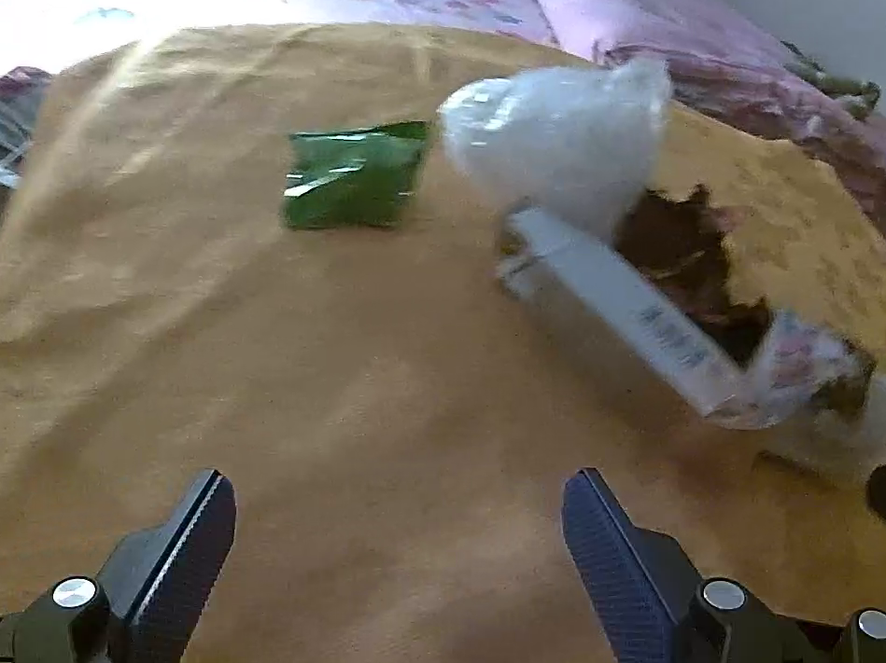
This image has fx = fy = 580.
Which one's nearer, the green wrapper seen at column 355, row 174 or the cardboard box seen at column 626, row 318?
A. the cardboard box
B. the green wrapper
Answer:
A
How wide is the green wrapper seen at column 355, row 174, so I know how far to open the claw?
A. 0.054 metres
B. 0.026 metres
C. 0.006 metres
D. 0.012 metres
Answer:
A
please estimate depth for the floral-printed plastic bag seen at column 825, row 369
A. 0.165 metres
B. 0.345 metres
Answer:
A
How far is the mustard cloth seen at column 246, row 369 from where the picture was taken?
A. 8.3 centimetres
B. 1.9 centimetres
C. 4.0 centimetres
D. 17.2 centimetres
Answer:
D
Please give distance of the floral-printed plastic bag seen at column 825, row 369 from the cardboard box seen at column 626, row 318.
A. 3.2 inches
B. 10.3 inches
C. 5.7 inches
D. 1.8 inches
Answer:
A
